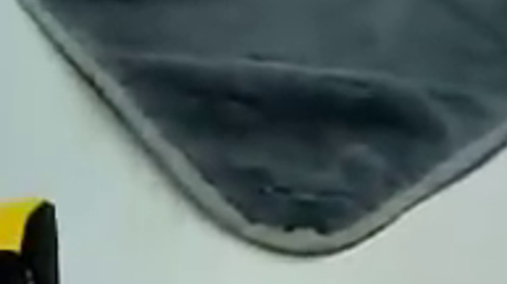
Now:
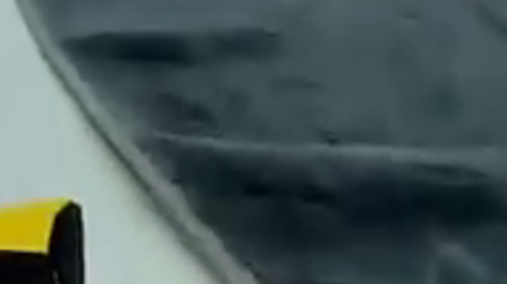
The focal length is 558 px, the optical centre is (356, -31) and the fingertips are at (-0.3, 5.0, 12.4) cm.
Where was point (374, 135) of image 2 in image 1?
[294, 57]
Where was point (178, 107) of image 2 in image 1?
[132, 32]
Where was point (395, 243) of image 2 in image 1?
[307, 139]
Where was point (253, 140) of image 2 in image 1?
[192, 56]
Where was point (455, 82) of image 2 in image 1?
[371, 24]
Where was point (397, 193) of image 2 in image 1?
[310, 98]
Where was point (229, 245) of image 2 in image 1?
[165, 132]
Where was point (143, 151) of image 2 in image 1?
[101, 66]
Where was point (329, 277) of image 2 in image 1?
[247, 160]
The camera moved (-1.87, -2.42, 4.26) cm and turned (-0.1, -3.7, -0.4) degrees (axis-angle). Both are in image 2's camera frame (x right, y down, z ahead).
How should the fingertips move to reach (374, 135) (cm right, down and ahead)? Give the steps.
Same point in image 1: (294, 57)
Lens distortion: small
With the camera's turn undone = (294, 57) rotated by (0.1, 3.7, 0.4) degrees = (330, 55)
Disparity in y = 55 - 135 = -80 px
Pixels from centre = 55 - (-31) = 86 px
Depth = (focal length · move down - pixels from centre · move ahead) / disparity = (558 · (-2.42) - 86 · 4.26) / (-80) = (-1350.36 - 366.36) / (-80) = -1716.72 / (-80) = 21.5 cm
Right of the camera ≈ 0.7 cm
Down from the camera ≈ 6.6 cm
From the fingertips = (right, down, depth) - fingertips = (0.7, 6.6, 21.5) - (-0.3, 5.0, 12.4) = (1.0, 1.6, 9.1) cm
Would closing now pinch that exact spot? no
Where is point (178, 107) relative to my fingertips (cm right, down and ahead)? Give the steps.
Same point in image 1: (132, 32)
Lens distortion: significant, but it mostly cancels in the depth
With the camera's turn undone = (132, 32) rotated by (0.1, 3.7, 0.4) degrees = (172, 28)
Disparity in y = 28 - 107 = -79 px
Pixels from centre = 28 - (-31) = 59 px
Depth = (focal length · move down - pixels from centre · move ahead) / disparity = (558 · (-2.42) - 59 · 4.26) / (-79) = (-1350.36 - 251.34) / (-79) = -1601.7 / (-79) = 20.3 cm
Right of the camera ≈ -6.9 cm
Down from the camera ≈ 5.3 cm
From the fingertips = (right, down, depth) - fingertips = (-6.9, 5.3, 20.3) - (-0.3, 5.0, 12.4) = (-6.6, 0.3, 7.9) cm
Would closing now pinch that exact spot? no
